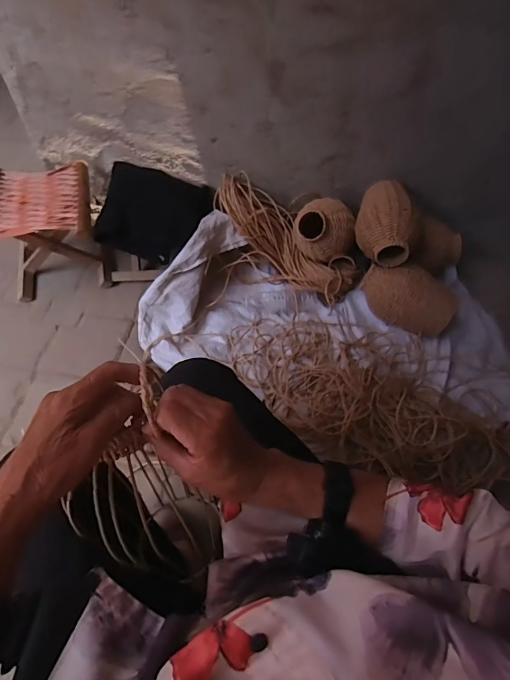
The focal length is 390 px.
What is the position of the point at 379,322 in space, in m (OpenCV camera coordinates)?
(0.391, -0.054, 1.228)

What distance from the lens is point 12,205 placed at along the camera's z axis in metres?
1.087

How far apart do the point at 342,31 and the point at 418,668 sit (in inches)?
44.84

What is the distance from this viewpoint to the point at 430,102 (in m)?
1.304

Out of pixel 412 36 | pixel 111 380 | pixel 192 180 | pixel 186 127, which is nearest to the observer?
pixel 111 380

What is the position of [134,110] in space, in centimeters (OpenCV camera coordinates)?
(-34.3, -65.7, 111.5)

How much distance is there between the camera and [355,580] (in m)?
0.292

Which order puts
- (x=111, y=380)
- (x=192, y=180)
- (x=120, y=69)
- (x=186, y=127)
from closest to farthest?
1. (x=111, y=380)
2. (x=120, y=69)
3. (x=186, y=127)
4. (x=192, y=180)

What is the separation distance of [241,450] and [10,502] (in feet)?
0.565

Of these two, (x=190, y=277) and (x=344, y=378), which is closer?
(x=344, y=378)

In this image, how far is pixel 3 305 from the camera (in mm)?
1161

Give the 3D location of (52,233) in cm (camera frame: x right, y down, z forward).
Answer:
(-59.7, -31.5, 115.1)

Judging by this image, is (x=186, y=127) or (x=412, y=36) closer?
(x=412, y=36)

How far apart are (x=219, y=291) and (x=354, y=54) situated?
2.290 feet

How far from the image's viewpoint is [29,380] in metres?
1.060

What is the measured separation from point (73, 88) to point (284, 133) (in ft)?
1.967

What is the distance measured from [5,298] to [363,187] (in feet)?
3.815

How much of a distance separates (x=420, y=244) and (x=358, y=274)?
19.6 cm

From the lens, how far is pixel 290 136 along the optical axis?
3.675 ft

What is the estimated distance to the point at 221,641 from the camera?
0.864ft

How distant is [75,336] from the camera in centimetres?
111.4

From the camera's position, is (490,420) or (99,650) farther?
(490,420)

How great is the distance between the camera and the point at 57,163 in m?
1.266
